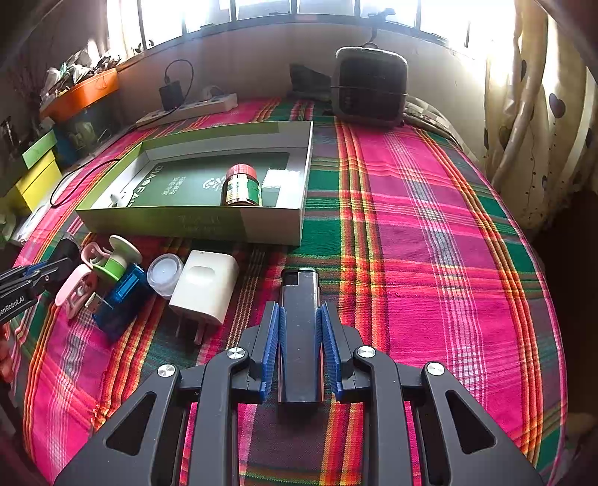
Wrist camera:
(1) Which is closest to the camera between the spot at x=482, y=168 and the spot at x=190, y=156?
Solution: the spot at x=190, y=156
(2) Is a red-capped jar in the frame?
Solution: yes
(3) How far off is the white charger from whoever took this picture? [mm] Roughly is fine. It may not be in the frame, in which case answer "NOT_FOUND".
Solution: approx. 120 millimetres
